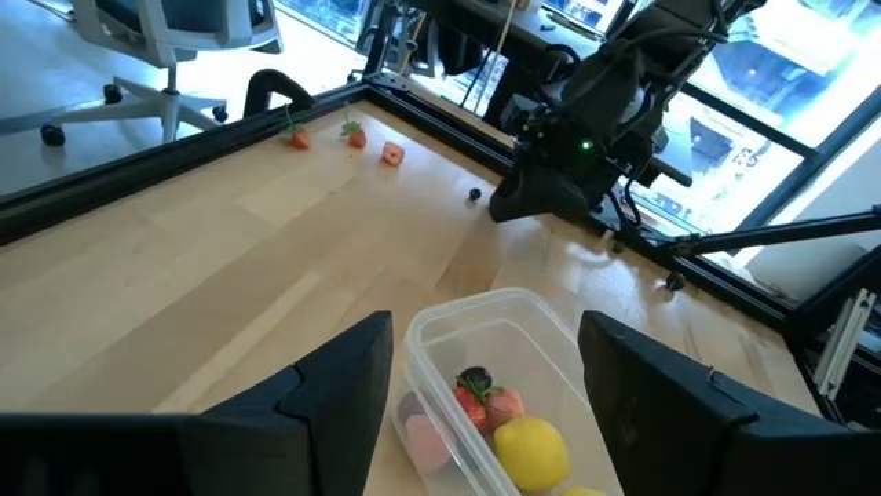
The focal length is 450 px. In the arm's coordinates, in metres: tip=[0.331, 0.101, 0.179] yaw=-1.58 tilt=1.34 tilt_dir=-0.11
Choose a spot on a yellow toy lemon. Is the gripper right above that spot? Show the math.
Yellow toy lemon: at (530, 445)
Where the gripper would land: below the image
Offset right in the image ≈ 0.114 m
Offset up in the image ≈ 0.085 m
Image right, in the arm's axes = (cos(yaw), sin(yaw)) = (cos(-1.58), sin(-1.58)) = (-0.009, -1.000)
Image up, in the arm's axes = (-sin(yaw), cos(yaw)) = (1.000, -0.009)
Move = offset right × image right + offset up × image up = 0.114 × (-0.009, -1.000) + 0.085 × (1.000, -0.009) = (0.084, -0.115) m
New position = tip + move = (0.331, 0.101) + (0.084, -0.115) = (0.415, -0.014) m
Length of the move = √(0.084² + (-0.115)²) = 0.142 m
Lined up (within 0.02 m)? 0.142 ≥ 0.02, so no
